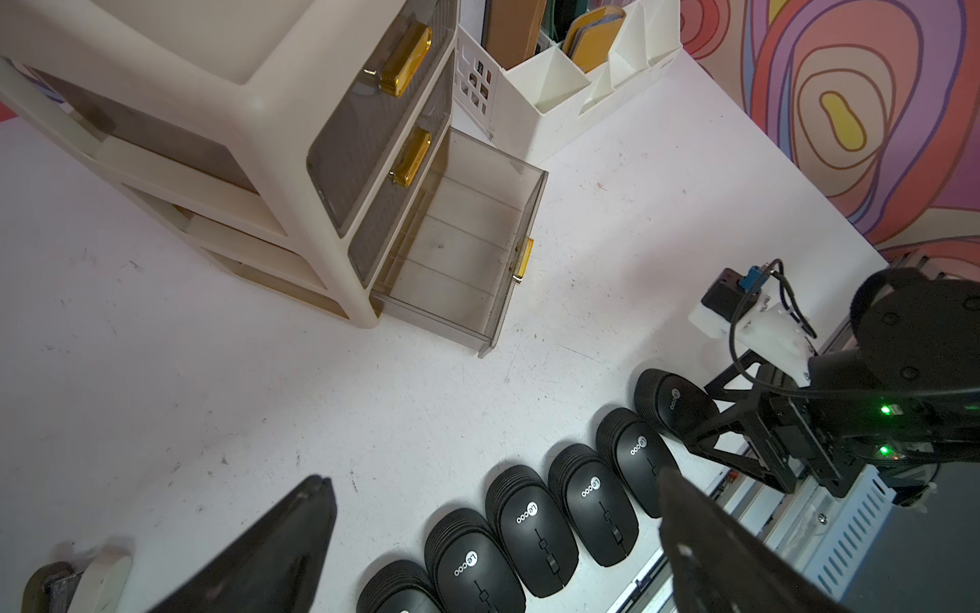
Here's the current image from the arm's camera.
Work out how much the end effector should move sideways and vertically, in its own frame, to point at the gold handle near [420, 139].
Left by 53 mm; up by 74 mm

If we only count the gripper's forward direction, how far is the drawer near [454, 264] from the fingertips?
Approximately 294 mm

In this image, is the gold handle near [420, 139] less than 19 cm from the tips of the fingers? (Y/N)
N

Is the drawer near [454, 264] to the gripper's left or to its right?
Left

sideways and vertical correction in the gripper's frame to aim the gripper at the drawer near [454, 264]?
Left by 40 mm; down by 49 mm

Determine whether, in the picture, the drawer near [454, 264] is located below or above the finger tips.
Above

